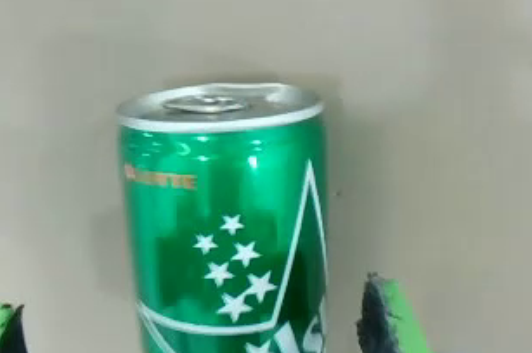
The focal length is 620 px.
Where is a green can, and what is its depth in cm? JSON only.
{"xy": [222, 170], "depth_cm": 14.0}
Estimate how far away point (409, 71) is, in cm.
16.7
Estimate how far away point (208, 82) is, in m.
0.184
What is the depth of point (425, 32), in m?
0.163
